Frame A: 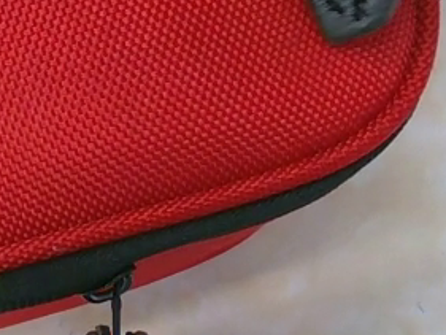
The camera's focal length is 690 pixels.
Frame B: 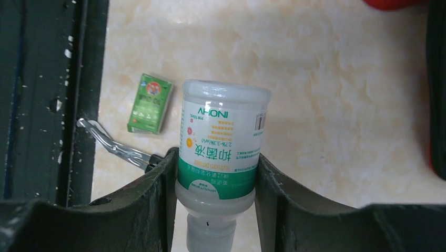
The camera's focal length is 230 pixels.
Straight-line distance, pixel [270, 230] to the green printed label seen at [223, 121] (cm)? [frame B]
4.9 cm

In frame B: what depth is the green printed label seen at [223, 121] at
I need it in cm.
9.8 cm

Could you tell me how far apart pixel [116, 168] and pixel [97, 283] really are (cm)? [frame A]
2.5 cm

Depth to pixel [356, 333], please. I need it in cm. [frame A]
23.1 cm

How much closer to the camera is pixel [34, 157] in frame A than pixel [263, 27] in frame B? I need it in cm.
12.9 cm

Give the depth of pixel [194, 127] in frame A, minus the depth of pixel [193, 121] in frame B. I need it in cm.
3.5 cm

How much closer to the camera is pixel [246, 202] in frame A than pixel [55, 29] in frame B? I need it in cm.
13.0 cm

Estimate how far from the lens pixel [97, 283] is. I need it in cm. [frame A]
13.9 cm

